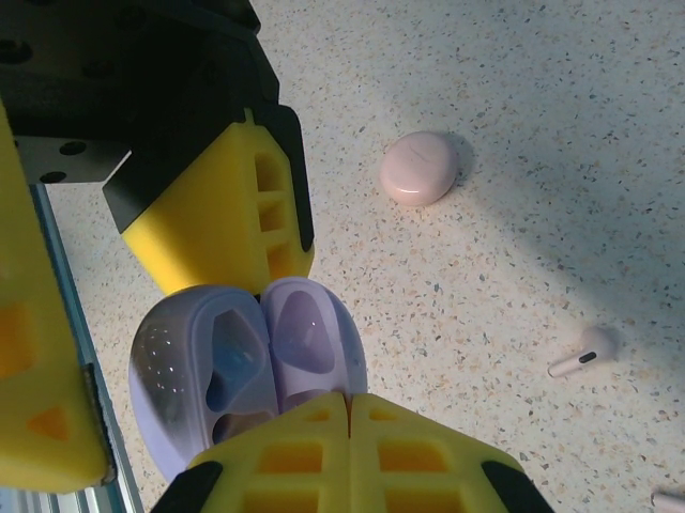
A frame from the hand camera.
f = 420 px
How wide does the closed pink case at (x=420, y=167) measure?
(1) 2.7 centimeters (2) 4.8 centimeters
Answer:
2
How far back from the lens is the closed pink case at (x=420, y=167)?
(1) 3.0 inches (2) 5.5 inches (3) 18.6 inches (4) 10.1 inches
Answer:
4
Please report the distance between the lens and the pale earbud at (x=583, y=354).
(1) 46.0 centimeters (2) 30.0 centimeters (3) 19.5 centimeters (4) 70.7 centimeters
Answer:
3
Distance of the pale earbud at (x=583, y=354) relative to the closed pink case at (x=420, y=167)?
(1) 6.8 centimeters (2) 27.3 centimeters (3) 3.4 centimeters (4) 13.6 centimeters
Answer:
4
